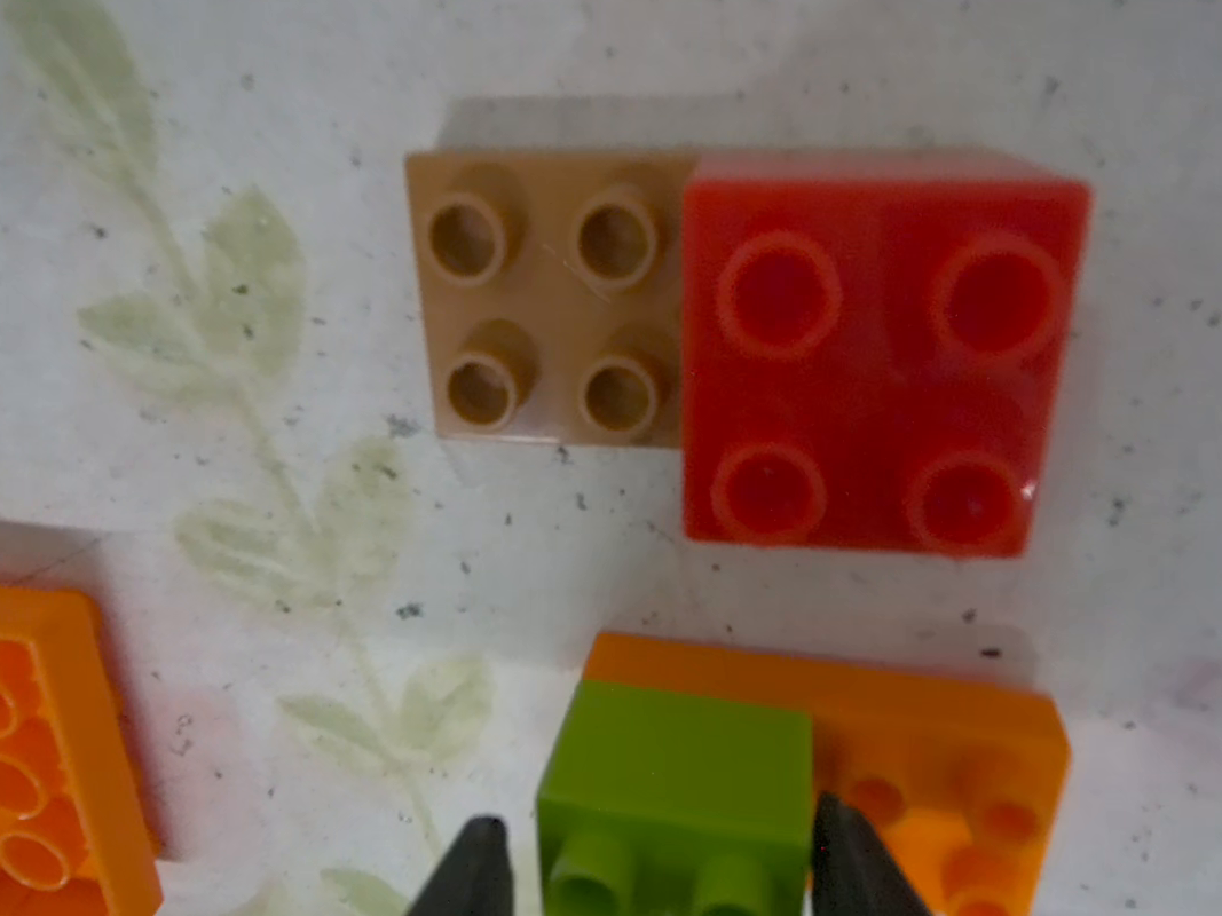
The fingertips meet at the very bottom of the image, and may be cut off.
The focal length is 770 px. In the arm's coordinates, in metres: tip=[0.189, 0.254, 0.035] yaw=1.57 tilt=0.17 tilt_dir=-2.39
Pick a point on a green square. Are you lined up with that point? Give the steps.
Green square: pixel (670, 792)
Spot straight below the gripper: (659, 857)
Offset right in the picture ~ 0.001 m
Offset up in the picture ~ 0.010 m
Picture right, in the arm's axes = (cos(yaw), sin(yaw)) = (cos(1.57), sin(1.57)) = (0.001, 1.000)
Picture up, in the arm's axes = (-sin(yaw), cos(yaw)) = (-1.000, 0.001)
Move = offset right * picture right + offset up * picture up = 0.001 * (0.001, 1.000) + 0.010 * (-1.000, 0.001) = (-0.010, 0.001) m
Goal = tip + move = (0.189, 0.254) + (-0.010, 0.001) = (0.179, 0.255) m
Length of the move = sqrt((-0.010)**2 + 0.001**2) = 0.010 m
Lined up (within 0.02 m)? 0.010 < 0.02, so yes
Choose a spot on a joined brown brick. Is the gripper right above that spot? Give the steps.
Joined brown brick: pixel (539, 293)
Spot straight below the gripper: (659, 857)
Offset right in the picture ~ -0.015 m
Offset up in the picture ~ 0.063 m
Picture right, in the arm's axes = (cos(yaw), sin(yaw)) = (cos(1.57), sin(1.57)) = (0.001, 1.000)
Picture up, in the arm's axes = (-sin(yaw), cos(yaw)) = (-1.000, 0.001)
Move = offset right * picture right + offset up * picture up = -0.015 * (0.001, 1.000) + 0.063 * (-1.000, 0.001) = (-0.063, -0.015) m
Goal = tip + move = (0.189, 0.254) + (-0.063, -0.015) = (0.126, 0.239) m
Length of the move = sqrt((-0.063)**2 + (-0.015)**2) = 0.065 m
Lined up (within 0.02 m)? 0.065 >= 0.02, so no
